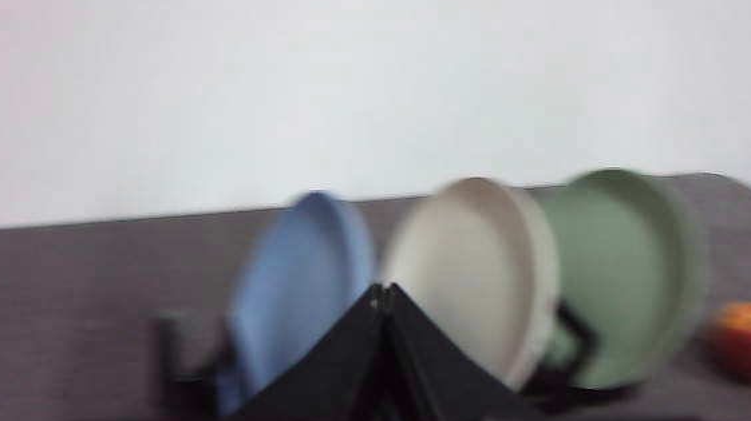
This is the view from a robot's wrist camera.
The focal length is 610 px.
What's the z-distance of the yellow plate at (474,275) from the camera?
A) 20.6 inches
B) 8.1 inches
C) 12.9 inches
A)
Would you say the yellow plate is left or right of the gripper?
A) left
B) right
B)
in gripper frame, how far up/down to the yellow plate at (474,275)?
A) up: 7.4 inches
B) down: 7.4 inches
B)
